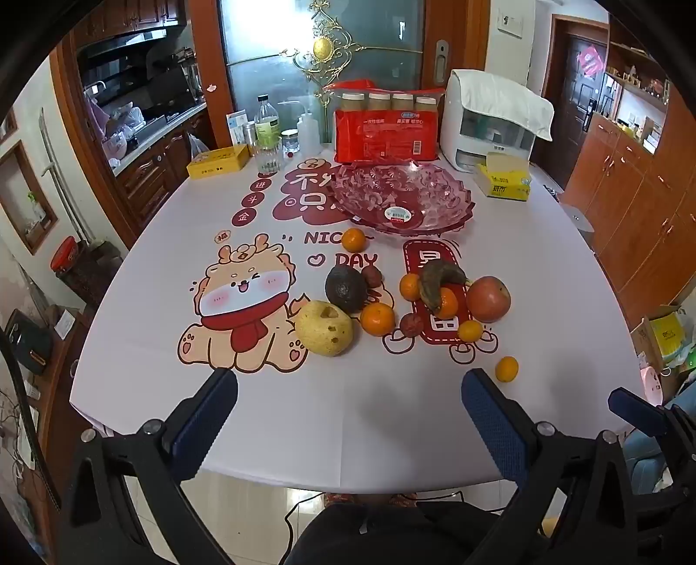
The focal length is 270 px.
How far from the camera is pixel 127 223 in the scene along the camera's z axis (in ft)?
3.371

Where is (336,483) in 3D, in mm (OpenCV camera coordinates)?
(-11, 214, 248)

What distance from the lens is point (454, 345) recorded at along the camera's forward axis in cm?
34.8

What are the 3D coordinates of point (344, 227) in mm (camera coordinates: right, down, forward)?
(-4, -128, 498)

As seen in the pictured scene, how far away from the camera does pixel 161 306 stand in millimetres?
397

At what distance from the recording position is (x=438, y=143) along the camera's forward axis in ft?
2.384

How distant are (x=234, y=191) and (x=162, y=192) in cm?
125.2

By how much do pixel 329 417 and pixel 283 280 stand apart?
0.227m

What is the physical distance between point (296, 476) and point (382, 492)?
101mm

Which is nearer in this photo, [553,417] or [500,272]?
[553,417]

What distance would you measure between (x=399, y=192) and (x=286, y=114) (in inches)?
17.30

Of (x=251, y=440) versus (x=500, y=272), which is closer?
(x=251, y=440)

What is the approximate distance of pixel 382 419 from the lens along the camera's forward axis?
29.4 centimetres

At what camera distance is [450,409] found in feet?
0.972

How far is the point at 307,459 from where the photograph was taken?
0.266 meters

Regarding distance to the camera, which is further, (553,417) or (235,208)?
(235,208)

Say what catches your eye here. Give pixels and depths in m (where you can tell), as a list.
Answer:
- cloth (494, 95): 0.442 m
- browned banana (437, 280): 0.344 m
- dark avocado (346, 288): 0.350 m
- yellow pear (323, 328): 0.304 m
- red apple (489, 299): 0.334 m
- empty pink glass bowl (403, 198)

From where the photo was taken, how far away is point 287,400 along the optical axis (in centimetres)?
31.0
